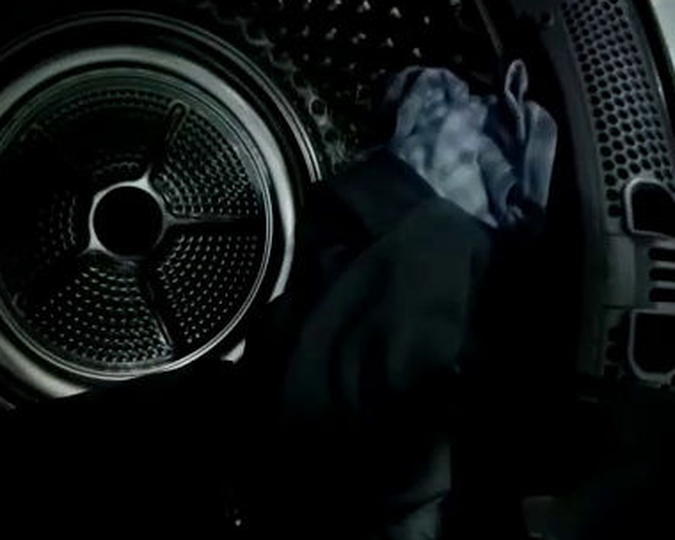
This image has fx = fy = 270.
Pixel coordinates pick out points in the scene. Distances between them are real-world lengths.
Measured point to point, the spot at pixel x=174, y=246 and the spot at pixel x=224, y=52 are 28.6 cm apart.
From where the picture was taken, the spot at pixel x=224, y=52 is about 29.6 cm away.
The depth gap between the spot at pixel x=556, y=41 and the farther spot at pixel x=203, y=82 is 21.6 cm.
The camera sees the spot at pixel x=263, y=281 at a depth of 40.7 cm.
